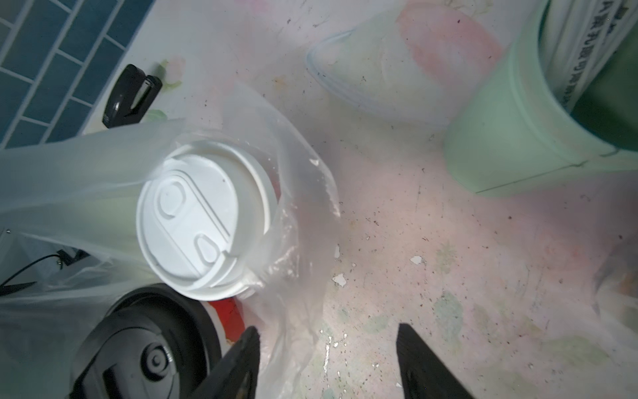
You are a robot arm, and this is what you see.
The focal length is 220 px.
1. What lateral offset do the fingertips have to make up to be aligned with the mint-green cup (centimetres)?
For the mint-green cup: 12.7 cm to the right.
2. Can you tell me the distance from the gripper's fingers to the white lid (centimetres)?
Around 10.5 cm to the white lid.
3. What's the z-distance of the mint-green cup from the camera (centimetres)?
Roughly 14.8 cm from the viewpoint.
